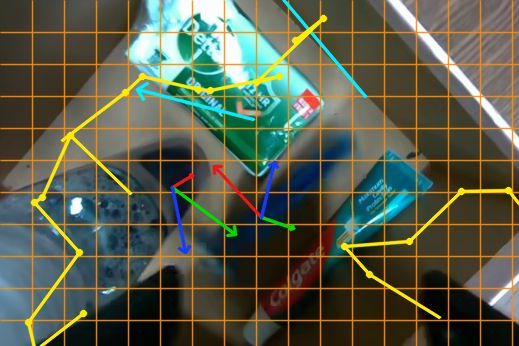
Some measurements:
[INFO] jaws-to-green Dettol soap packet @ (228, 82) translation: 1 in left, then 2 in up, then 3 in forward
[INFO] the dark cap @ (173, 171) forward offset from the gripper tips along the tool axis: 2 in
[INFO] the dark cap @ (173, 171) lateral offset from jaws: 2 in left
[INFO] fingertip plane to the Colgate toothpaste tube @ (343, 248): 3 in
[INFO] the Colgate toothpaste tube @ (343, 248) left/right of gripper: Right
